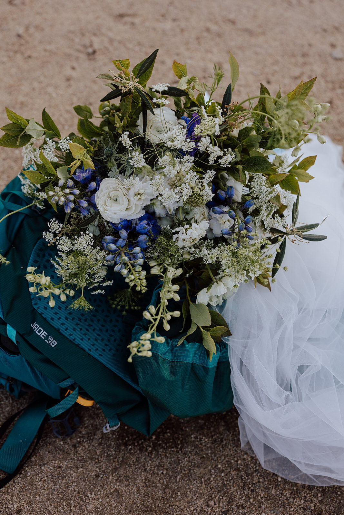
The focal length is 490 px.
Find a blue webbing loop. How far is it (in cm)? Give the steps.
Position in the image: (64, 404)
Opposite edges: (49, 416), (78, 392)
Size in the image = sqrt((78 - 49)^2 + (416 - 392)^2) = 38 px
Real size: about 5.8 cm
Distance = focal length * real size / size in the image = 490 * 5.8 / 38 = 74.8 cm
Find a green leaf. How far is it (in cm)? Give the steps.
Position in the image: (279, 258)
Opposite edges: (272, 278), (286, 238)
Size in the image = sqrt((286 - 272)^2 + (278 - 238)^2) = 42 px
Real size: about 5.9 cm
Distance = focal length * real size / size in the image = 490 * 5.9 / 42 = 68.8 cm
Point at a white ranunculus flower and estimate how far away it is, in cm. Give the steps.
Position in the image: (122, 199)
Opposite edges: (95, 203), (153, 193)
Size in the image = sqrt((153 - 95)^2 + (203 - 193)^2) = 59 px
Real size: about 7.1 cm
Distance = focal length * real size / size in the image = 490 * 7.1 / 59 = 59.0 cm
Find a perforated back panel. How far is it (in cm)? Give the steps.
Position in the image: (88, 324)
Opposite edges: (31, 254), (140, 389)
Size in the image = sqrt((140 - 31)^2 + (389 - 254)^2) = 174 px
Real size: about 26.2 cm
Distance = focal length * real size / size in the image = 490 * 26.2 / 174 = 73.8 cm
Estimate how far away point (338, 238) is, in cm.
75.9
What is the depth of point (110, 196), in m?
0.594
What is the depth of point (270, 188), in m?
0.642
